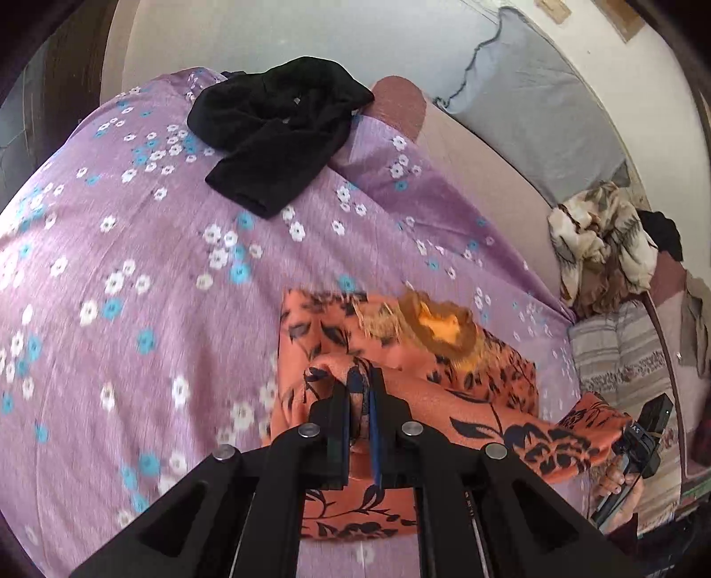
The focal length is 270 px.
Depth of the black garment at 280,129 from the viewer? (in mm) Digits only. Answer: 348
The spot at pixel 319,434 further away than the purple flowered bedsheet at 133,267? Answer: no
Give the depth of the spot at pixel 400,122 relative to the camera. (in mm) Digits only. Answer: 403
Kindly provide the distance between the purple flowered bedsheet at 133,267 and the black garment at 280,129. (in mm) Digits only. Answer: 290
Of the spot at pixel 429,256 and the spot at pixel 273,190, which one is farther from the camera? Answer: spot at pixel 429,256
